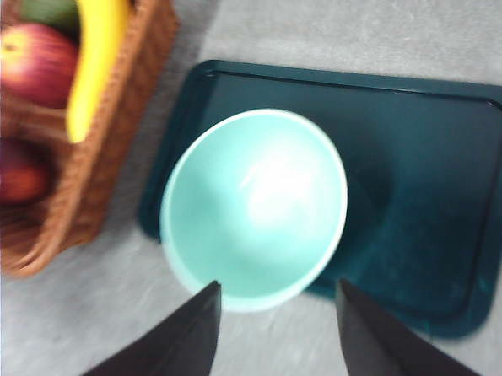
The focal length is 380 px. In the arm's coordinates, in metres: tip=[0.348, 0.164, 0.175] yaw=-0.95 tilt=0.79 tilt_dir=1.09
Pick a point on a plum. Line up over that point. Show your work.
Plum: pixel (21, 173)
Going straight down, the gripper lands at: (365, 309)
Offset right in the picture ≈ -0.269 m
Offset up in the picture ≈ 0.110 m
Picture right, in the arm's axes = (cos(yaw), sin(yaw)) = (cos(-0.95), sin(-0.95)) = (0.582, -0.813)
Picture up, in the arm's axes = (-sin(yaw), cos(yaw)) = (0.813, 0.582)
Move = offset right · picture right + offset up · picture up = -0.269 · (0.582, -0.813) + 0.110 · (0.813, 0.582) = (-0.067, 0.283) m
Target = tip + move = (0.348, 0.164) + (-0.067, 0.283) = (0.281, 0.447) m
Distance to move = √((-0.067)² + 0.283²) = 0.291 m
Lined up to begin with (within 0.02 m)? 0.291 ≥ 0.02, so no
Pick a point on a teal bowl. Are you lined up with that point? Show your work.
Teal bowl: pixel (254, 203)
Going straight down, the gripper lands at: (365, 309)
Offset right in the picture ≈ -0.074 m
Offset up in the picture ≈ 0.075 m
Picture right, in the arm's axes = (cos(yaw), sin(yaw)) = (cos(-0.95), sin(-0.95)) = (0.582, -0.813)
Picture up, in the arm's axes = (-sin(yaw), cos(yaw)) = (0.813, 0.582)
Move = offset right · picture right + offset up · picture up = -0.074 · (0.582, -0.813) + 0.075 · (0.813, 0.582) = (0.018, 0.104) m
Target = tip + move = (0.348, 0.164) + (0.018, 0.104) = (0.366, 0.268) m
Distance to move = √(0.018² + 0.104²) = 0.106 m
Lined up (within 0.02 m)? 0.106 ≥ 0.02, so no
